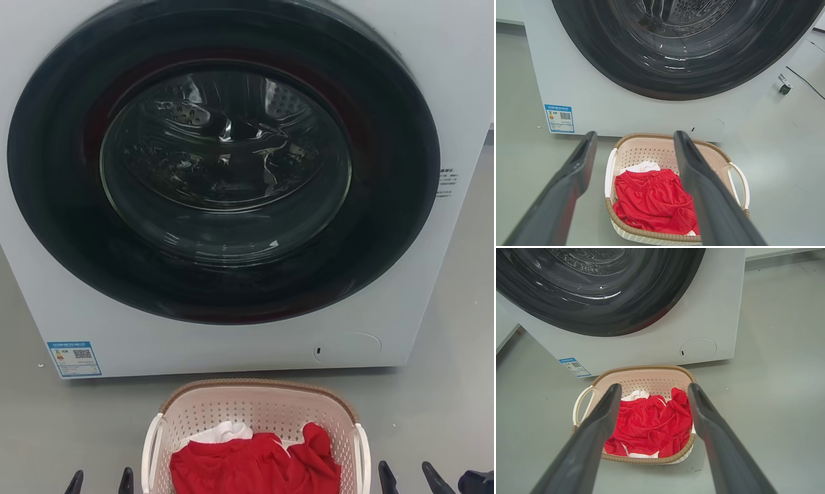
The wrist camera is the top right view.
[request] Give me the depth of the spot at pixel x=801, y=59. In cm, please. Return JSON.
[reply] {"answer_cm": 211.1}
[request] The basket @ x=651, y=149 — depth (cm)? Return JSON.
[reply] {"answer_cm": 51.0}
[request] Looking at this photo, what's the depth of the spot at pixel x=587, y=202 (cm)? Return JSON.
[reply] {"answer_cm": 46.5}
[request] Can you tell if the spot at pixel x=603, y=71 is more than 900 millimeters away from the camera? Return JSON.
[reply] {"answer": false}
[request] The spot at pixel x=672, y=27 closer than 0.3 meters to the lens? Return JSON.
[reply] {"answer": false}
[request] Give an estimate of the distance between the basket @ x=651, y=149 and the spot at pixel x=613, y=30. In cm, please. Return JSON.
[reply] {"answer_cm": 29.5}
